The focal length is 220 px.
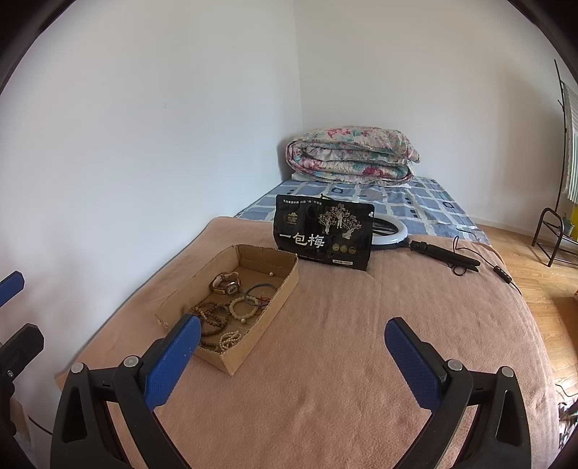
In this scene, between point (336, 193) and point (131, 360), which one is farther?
point (336, 193)

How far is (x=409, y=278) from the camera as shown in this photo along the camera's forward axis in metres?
0.451

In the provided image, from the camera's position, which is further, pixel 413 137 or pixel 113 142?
pixel 413 137

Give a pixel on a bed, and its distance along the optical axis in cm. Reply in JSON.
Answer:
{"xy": [361, 360], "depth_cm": 29.8}

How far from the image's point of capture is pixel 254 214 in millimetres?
854

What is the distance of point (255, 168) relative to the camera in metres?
0.991

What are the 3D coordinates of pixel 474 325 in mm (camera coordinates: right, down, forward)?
(357, 146, 302)

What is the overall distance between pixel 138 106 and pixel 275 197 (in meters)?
0.747

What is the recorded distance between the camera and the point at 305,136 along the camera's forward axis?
110.3 centimetres

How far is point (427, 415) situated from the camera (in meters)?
0.197

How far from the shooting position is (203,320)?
14.90 inches

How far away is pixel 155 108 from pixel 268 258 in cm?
50.6

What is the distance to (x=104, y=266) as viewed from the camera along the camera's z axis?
1.250 ft

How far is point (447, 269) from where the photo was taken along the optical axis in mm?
465

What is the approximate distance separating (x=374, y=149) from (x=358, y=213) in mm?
776

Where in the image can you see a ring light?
(391, 231)

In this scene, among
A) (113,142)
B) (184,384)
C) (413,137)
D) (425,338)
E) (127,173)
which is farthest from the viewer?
(413,137)

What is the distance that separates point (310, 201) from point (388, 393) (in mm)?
415

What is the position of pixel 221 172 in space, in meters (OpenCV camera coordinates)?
(-0.255, -0.288, 0.760)
